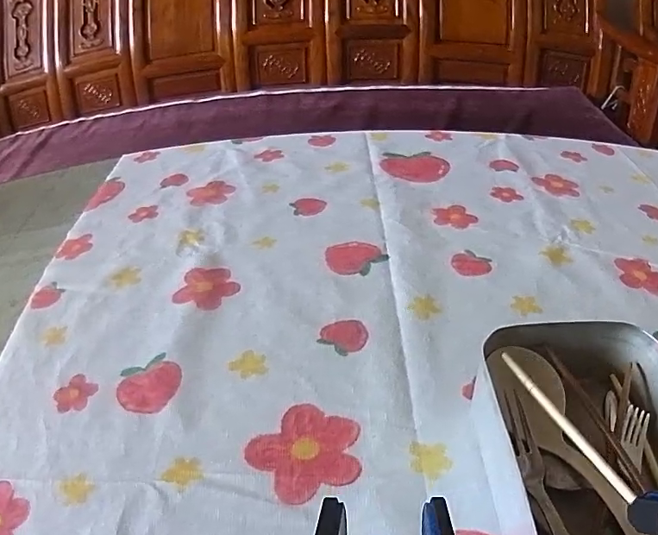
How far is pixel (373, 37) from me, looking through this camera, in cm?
120.2 centimetres.
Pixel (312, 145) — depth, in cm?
Pixel (312, 145) sits about 65.3 centimetres away.
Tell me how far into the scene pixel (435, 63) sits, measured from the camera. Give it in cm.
Approximately 122.3 centimetres.
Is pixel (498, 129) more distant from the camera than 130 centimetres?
No
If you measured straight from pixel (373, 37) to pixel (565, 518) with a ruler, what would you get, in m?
I get 1.186 metres.
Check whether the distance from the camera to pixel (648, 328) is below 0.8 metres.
Yes
